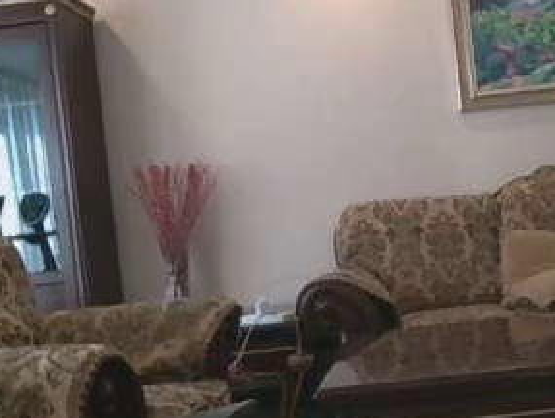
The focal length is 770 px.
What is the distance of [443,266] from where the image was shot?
3379 mm

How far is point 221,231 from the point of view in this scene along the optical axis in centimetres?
391.2

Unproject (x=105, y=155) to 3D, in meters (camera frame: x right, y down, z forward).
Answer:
(-0.840, -0.261, 3.980)

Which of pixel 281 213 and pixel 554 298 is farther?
pixel 281 213

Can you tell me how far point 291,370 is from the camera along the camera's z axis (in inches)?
116.11

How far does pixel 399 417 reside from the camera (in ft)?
5.347

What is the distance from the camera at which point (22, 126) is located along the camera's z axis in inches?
146.39

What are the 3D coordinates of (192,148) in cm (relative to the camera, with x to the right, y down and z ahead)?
(-41.3, -30.3, 395.6)

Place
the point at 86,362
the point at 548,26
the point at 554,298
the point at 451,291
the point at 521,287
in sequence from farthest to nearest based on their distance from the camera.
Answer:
the point at 548,26
the point at 451,291
the point at 521,287
the point at 554,298
the point at 86,362

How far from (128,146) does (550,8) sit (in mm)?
2214

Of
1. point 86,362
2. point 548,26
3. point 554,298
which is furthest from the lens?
point 548,26

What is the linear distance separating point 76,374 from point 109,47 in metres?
2.841

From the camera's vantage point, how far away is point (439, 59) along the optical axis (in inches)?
147.31

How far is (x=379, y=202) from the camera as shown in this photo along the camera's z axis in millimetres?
3537

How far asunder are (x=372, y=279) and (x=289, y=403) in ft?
2.213

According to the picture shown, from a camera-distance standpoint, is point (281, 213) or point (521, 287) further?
point (281, 213)

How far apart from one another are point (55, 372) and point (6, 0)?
259.5 cm

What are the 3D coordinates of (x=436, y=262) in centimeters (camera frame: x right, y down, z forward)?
(72.0, 24.1, 339.1)

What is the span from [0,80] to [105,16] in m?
0.642

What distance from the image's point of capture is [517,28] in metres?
3.664

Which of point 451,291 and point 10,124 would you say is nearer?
point 451,291

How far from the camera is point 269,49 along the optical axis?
390.1 cm

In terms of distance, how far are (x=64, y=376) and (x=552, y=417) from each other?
100.0cm
